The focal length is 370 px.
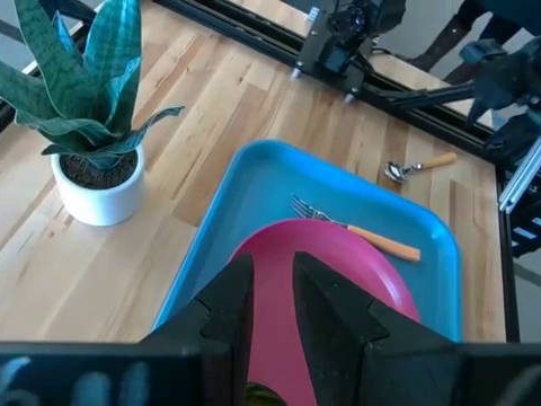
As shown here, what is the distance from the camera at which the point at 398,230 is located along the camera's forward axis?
1.831ft

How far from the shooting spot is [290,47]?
682 millimetres

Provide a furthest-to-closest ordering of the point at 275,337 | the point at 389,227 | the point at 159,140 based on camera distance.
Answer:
the point at 389,227 → the point at 159,140 → the point at 275,337

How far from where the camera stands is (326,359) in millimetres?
77

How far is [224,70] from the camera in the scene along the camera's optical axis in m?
0.617

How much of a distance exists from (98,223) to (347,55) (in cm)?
48.6

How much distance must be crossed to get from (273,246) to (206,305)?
1.294 feet

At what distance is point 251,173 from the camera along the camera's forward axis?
527mm

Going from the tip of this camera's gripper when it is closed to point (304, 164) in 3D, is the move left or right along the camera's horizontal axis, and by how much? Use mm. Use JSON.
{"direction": "right", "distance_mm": 48}

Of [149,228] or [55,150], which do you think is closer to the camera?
[55,150]

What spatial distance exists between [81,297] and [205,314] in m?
0.371

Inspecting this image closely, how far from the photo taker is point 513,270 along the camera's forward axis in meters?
0.603

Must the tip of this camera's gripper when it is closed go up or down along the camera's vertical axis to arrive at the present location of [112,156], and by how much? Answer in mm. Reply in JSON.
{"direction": "up", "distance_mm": 66}

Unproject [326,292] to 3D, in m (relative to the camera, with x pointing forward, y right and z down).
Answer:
(0.079, 0.012, 0.019)

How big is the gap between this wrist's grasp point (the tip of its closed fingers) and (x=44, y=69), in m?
0.267

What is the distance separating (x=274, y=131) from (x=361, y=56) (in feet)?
0.738

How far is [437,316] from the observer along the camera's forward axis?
50.2 centimetres

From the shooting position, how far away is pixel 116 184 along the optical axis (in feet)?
1.242

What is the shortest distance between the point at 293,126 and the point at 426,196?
250 millimetres

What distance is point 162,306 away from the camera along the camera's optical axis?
0.381 meters

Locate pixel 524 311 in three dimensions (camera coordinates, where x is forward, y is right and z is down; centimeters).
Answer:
(180.6, 120.4, 51.8)

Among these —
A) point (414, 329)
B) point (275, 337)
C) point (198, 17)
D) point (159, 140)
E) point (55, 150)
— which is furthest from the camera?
point (198, 17)

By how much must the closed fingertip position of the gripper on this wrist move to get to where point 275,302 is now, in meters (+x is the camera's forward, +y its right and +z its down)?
(0.331, 0.003, 0.100)

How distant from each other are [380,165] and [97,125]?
0.473 m

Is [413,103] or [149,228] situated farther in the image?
[413,103]

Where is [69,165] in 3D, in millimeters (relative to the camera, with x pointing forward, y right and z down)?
(371, -213, -40)

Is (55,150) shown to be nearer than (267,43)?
Yes
